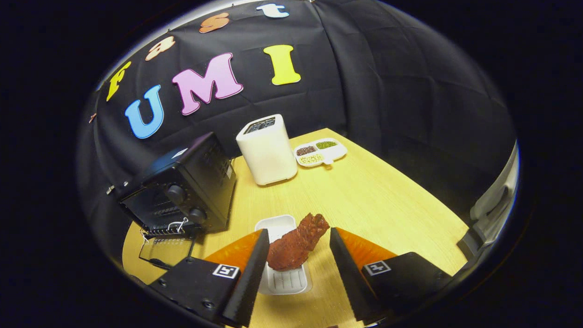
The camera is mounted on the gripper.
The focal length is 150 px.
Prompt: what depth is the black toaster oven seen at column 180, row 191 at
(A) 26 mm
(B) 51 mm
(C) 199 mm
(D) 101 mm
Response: (C)

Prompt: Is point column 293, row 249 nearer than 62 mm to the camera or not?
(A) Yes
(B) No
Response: (B)

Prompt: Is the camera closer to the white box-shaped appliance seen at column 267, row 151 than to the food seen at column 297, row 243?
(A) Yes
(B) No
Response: (B)

